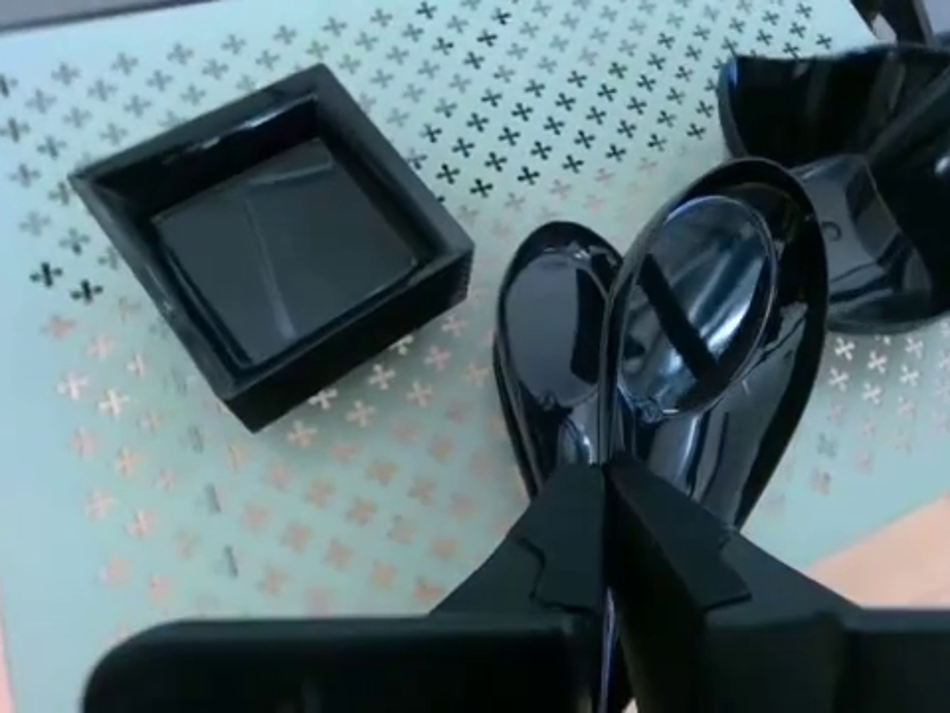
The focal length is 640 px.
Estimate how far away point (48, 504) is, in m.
0.149
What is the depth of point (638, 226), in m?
0.205
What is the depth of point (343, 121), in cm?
15.4
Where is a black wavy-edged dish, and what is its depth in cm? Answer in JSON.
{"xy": [945, 234], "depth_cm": 20.2}
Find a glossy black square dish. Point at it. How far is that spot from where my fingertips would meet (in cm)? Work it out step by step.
Where the fingertips would meet: pixel (593, 475), depth ≈ 11.0 cm
Glossy black square dish: pixel (293, 246), depth ≈ 14.7 cm
Ahead = object depth - fingertip depth = 14.7 - 11.0 = 3.7 cm
Right of the fingertips ≈ -6.5 cm
Down from the fingertips ≈ -4.6 cm
Distance = √(ahead² + right² + down²) = √(3.7² + (-6.5)² + (-4.6)²) = 8.8 cm
